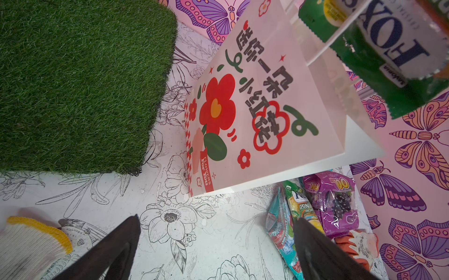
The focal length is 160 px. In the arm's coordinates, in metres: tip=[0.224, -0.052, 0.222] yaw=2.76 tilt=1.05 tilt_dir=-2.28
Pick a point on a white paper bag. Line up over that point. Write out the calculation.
White paper bag: at (255, 109)
Spot straight below the gripper: (152, 227)
Gap right in the image ≈ 0.052 m
Gap up in the image ≈ 0.105 m
Image right, in the arm's axes = (cos(yaw), sin(yaw)) = (cos(2.76), sin(2.76)) = (-0.928, 0.372)
Image up, in the arm's axes = (-sin(yaw), cos(yaw)) = (-0.372, -0.928)
Move = gap right · image right + gap up · image up = 0.052 · (-0.928, 0.372) + 0.105 · (-0.372, -0.928) = (-0.087, -0.078) m
Target = tip + move = (0.224, -0.052) + (-0.087, -0.078) = (0.137, -0.130) m
Length of the move = √((-0.087)² + (-0.078)²) = 0.117 m
Lined up before moving (within 0.02 m)? 0.117 ≥ 0.02, so no
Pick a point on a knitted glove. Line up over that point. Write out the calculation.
Knitted glove: at (31, 242)
Spot straight below the gripper: (152, 227)
Gap right in the image ≈ -0.136 m
Gap up in the image ≈ -0.016 m
Image right, in the arm's axes = (cos(yaw), sin(yaw)) = (cos(2.76), sin(2.76)) = (-0.928, 0.372)
Image up, in the arm's axes = (-sin(yaw), cos(yaw)) = (-0.372, -0.928)
Move = gap right · image right + gap up · image up = -0.136 · (-0.928, 0.372) + (-0.016) · (-0.372, -0.928) = (0.132, -0.036) m
Target = tip + move = (0.224, -0.052) + (0.132, -0.036) = (0.356, -0.088) m
Length of the move = √(0.132² + (-0.036)²) = 0.137 m
Lined up before moving (within 0.02 m)? 0.137 ≥ 0.02, so no
